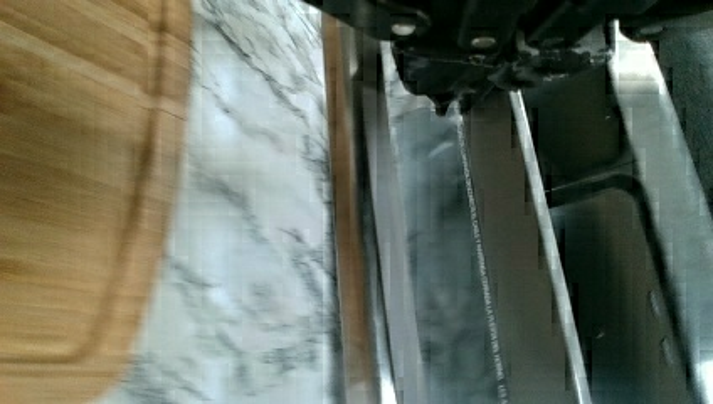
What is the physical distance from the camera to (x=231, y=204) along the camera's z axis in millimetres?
285

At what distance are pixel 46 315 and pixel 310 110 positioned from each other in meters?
0.235

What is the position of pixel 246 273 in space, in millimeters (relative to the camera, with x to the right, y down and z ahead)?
(-64, 42, 281)

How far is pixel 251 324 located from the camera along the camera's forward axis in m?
0.274

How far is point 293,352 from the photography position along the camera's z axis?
0.961 ft

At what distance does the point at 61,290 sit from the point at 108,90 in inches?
3.36

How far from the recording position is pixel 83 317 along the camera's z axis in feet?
0.604

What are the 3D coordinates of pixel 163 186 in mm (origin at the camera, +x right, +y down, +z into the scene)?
(-87, -5, 227)

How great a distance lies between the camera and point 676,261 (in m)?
0.256

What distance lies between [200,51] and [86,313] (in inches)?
6.63

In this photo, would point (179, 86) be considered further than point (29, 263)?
Yes

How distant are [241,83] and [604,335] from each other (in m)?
0.371

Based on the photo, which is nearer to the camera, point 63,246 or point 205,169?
point 63,246

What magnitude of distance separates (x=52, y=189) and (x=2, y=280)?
0.118 ft

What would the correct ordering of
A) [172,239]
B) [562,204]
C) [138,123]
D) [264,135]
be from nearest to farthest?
[138,123], [172,239], [264,135], [562,204]

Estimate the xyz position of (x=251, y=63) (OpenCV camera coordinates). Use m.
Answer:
(-0.073, -0.086, 0.335)

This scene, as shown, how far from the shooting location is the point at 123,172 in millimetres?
213

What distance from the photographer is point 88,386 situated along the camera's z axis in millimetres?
180

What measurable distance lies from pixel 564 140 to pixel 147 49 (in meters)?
0.371

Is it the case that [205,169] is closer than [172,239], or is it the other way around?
[172,239]

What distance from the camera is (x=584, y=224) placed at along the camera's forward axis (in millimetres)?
495

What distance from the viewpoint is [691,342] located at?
0.244 metres

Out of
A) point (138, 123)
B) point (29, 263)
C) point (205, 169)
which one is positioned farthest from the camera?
point (205, 169)
